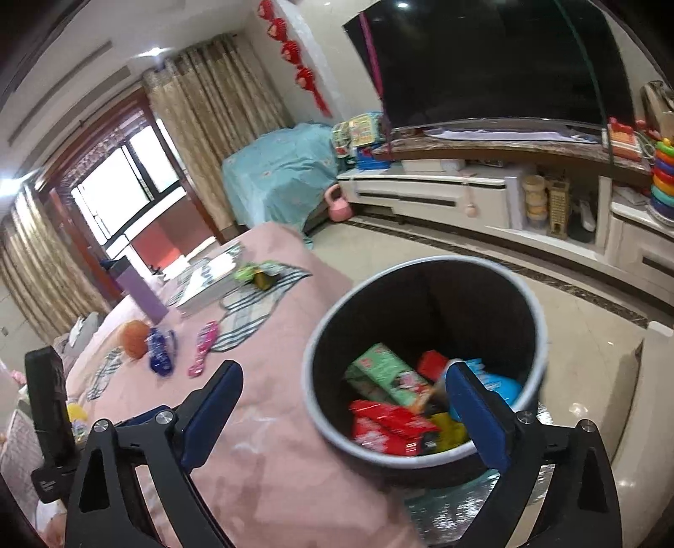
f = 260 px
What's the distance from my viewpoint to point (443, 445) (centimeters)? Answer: 18.6 centimeters
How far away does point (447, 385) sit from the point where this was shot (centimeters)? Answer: 10.9 centimeters
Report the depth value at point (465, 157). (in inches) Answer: 32.1 inches
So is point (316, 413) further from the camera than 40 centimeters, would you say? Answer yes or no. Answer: no
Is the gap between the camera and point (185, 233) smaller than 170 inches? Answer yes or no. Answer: yes
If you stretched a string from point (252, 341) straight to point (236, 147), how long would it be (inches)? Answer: 96.2 inches
